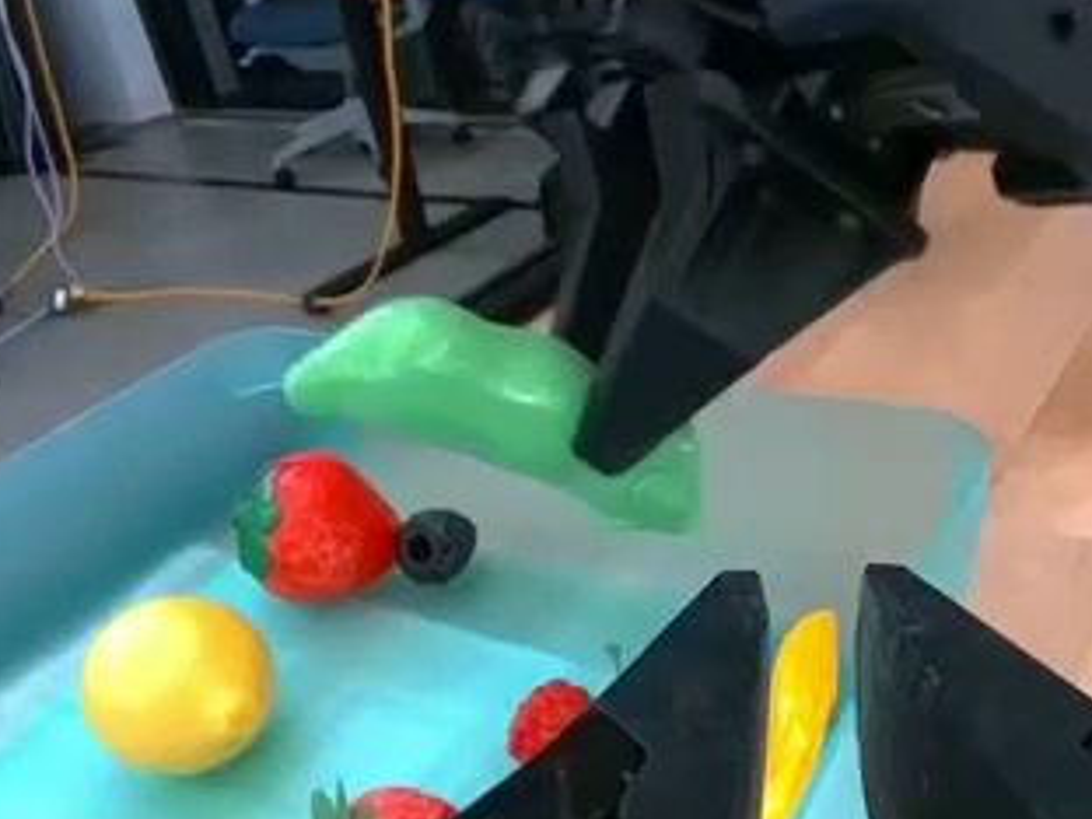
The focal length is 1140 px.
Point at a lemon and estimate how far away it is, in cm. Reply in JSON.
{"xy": [176, 684], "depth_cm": 26.7}
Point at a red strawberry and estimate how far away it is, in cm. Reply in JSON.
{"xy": [316, 523], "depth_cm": 32.9}
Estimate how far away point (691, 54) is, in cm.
22.9
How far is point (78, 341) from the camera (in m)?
2.955
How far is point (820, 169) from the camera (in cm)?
21.5
